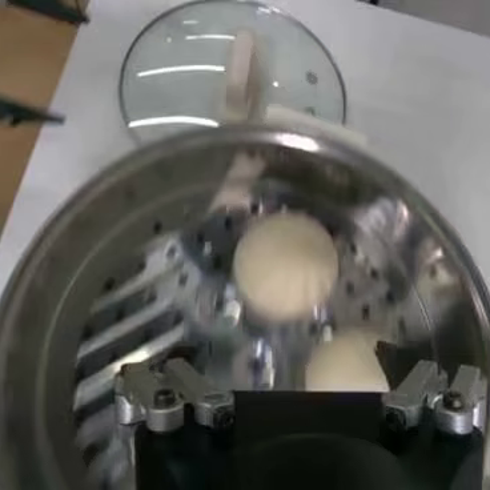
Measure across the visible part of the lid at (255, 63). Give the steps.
True size ≈ 27.2 cm
Edge pixels: (122, 76), (330, 56)
Size in pixels = √((330 − 122)² + (76 − 56)²) = 209 px
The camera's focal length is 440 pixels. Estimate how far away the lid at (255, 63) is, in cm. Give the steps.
Distance from the camera = focal length × true size ÷ size in pixels = 440 × 27.2 ÷ 209 = 57.3 cm
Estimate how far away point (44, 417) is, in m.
0.258
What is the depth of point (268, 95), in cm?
55.4
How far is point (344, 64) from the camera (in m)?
0.589
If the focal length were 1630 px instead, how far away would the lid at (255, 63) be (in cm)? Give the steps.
Distance from the camera = focal length × true size ÷ size in pixels = 1630 × 27.2 ÷ 209 = 212.1 cm
